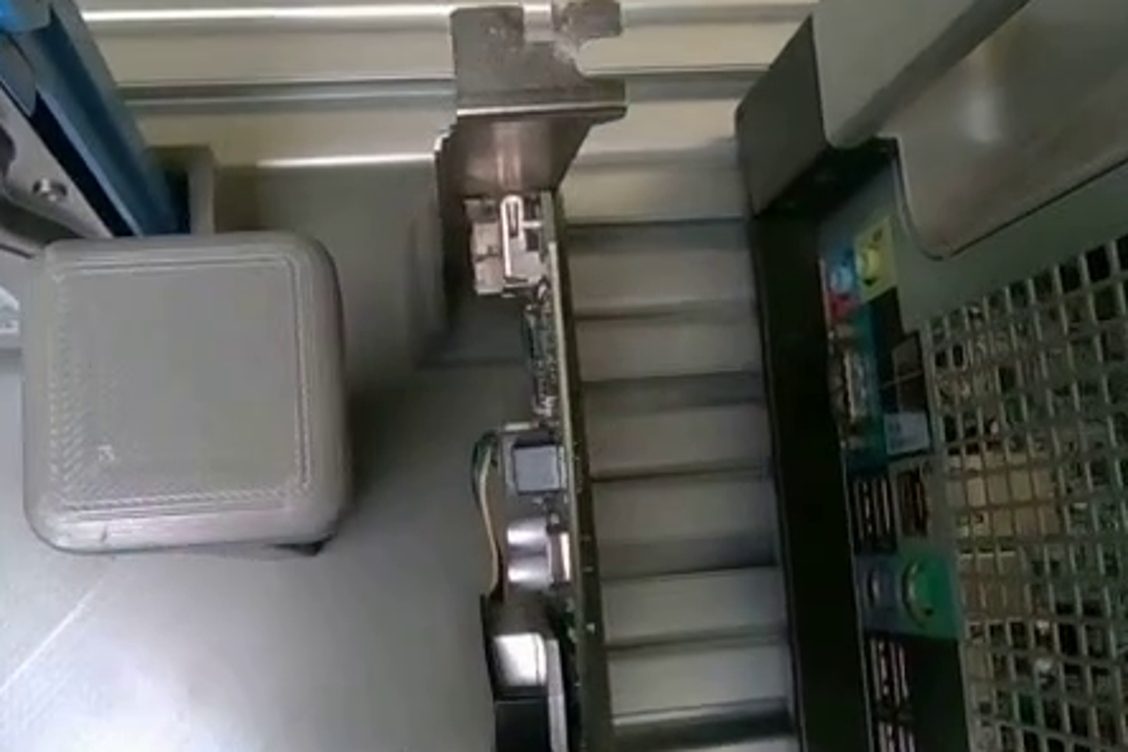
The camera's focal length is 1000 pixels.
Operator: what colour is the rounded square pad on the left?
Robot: It's grey.
Operator: the gpu at (542, 529) vs the grey square block at (184, 389), which is further away
Answer in a sentence.
Robot: That would be the gpu.
Operator: How wide is the grey square block at (184, 389), so I know how far to open the claw? Report lengths in centimeters. No need to be exact. Answer in a sentence.
Robot: It measures about 3 centimeters.
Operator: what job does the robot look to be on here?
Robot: It looks like computer assembly or disassembly, handling an expansion card next to a PC.
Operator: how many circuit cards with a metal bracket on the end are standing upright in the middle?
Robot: There is one.
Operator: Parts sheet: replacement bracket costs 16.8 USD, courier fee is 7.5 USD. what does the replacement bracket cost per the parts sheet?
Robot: The replacement bracket costs 16.8 USD.
